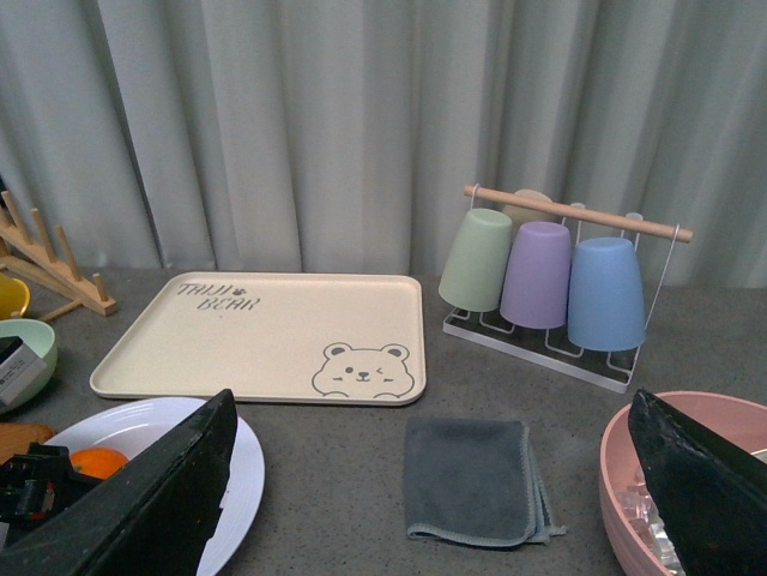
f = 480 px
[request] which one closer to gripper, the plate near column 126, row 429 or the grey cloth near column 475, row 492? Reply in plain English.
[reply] The grey cloth sits closer.
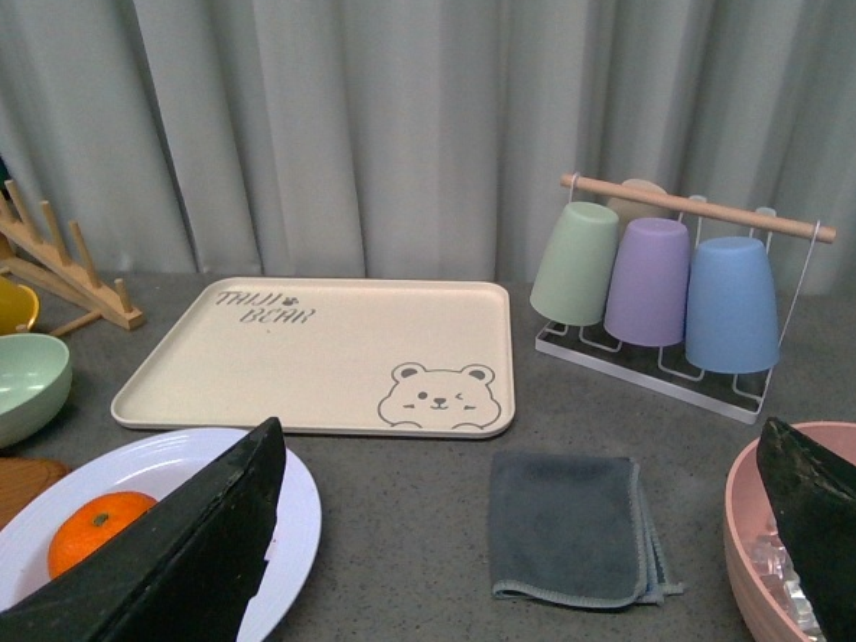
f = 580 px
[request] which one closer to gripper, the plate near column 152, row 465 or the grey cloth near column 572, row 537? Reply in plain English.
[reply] The grey cloth sits closer.
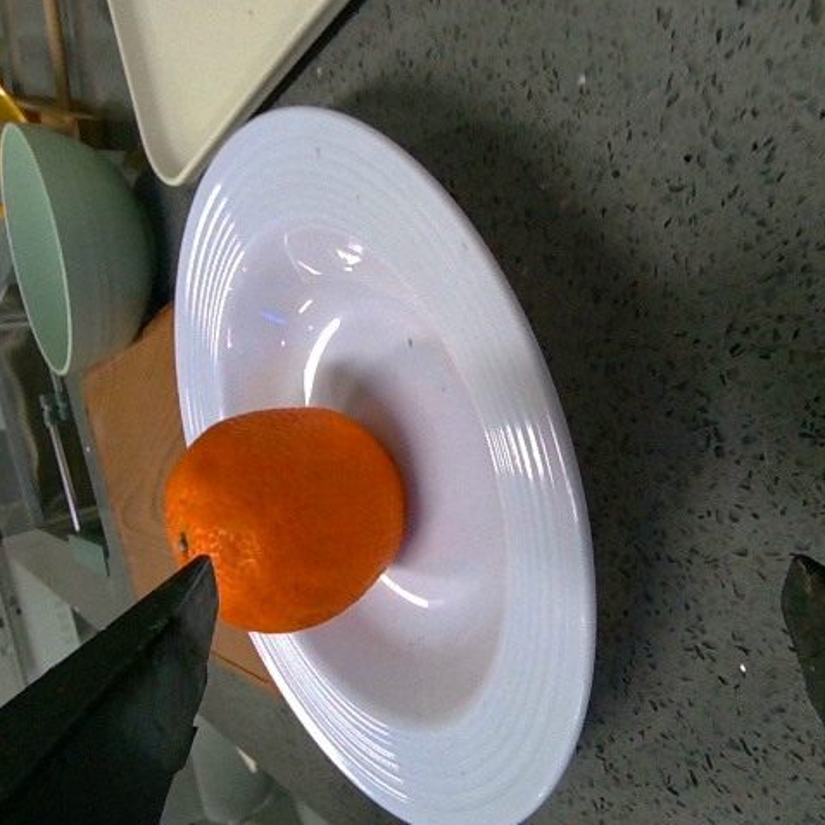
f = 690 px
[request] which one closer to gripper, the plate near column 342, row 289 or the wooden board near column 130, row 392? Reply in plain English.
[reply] The plate sits closer.
